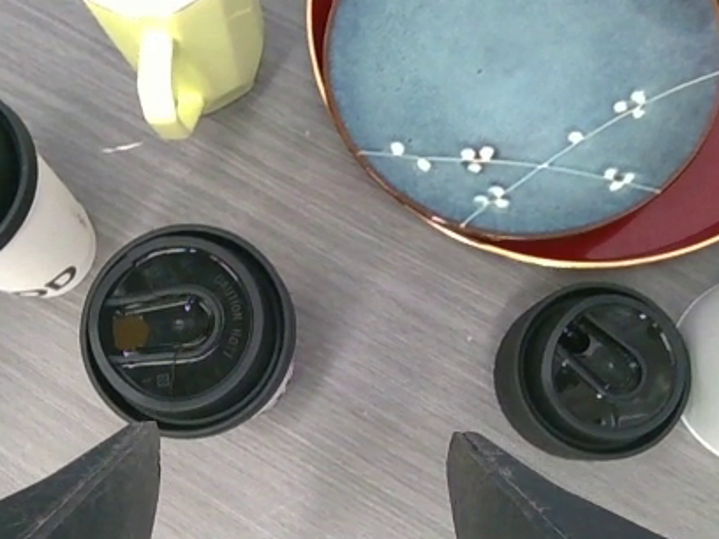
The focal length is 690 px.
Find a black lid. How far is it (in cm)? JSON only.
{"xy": [187, 330], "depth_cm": 27.1}
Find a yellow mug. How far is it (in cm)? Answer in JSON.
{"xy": [175, 4], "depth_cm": 30.0}
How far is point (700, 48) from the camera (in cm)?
36.3
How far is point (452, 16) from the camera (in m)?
0.391
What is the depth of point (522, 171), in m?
0.373
